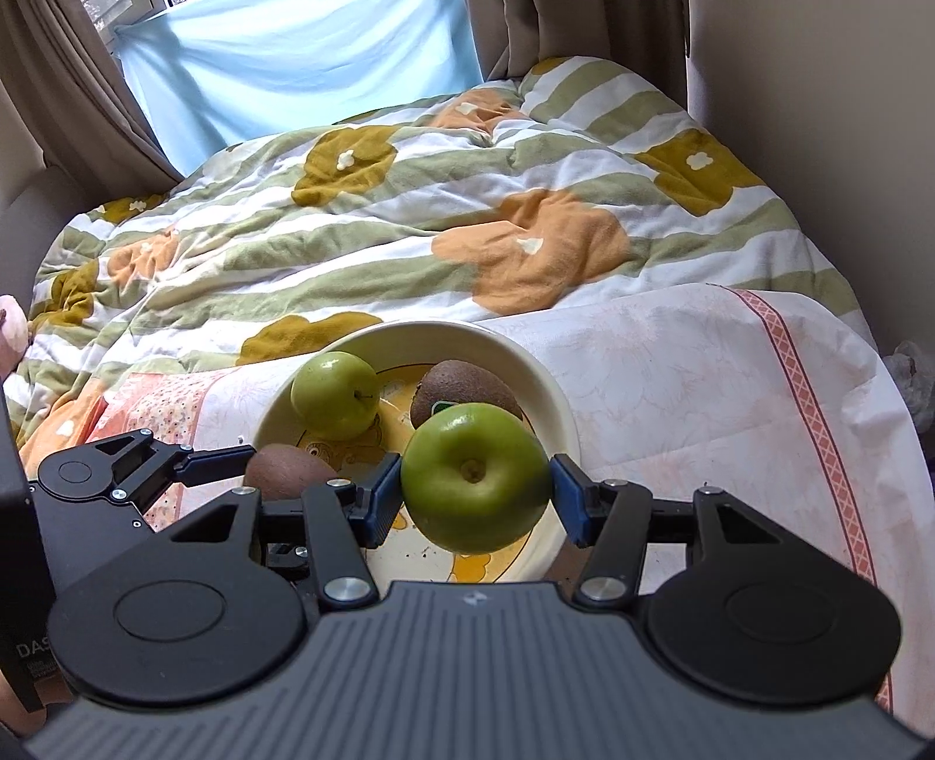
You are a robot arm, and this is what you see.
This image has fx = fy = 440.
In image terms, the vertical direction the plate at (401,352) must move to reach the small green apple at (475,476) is down.
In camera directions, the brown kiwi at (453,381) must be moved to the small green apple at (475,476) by 0.4 inches right, 0.9 inches down and 4.3 inches back.
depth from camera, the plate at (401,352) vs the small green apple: farther
